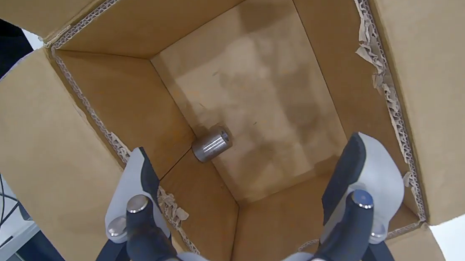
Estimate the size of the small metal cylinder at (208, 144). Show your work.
Actual size ≈ 6.4 cm
Edges: (194, 154), (230, 131)
Apparent size = √((230 − 194)² + (154 − 131)²) = 43 px
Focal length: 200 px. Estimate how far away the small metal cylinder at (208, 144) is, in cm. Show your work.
Distance = focal length × actual size / apparent size = 200 × 6.4 / 43 = 29.8 cm
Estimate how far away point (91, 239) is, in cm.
19.3
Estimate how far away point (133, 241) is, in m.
0.07
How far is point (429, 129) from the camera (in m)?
0.16
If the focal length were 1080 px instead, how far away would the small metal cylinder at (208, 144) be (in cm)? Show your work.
Distance = focal length × actual size / apparent size = 1080 × 6.4 / 43 = 160.7 cm
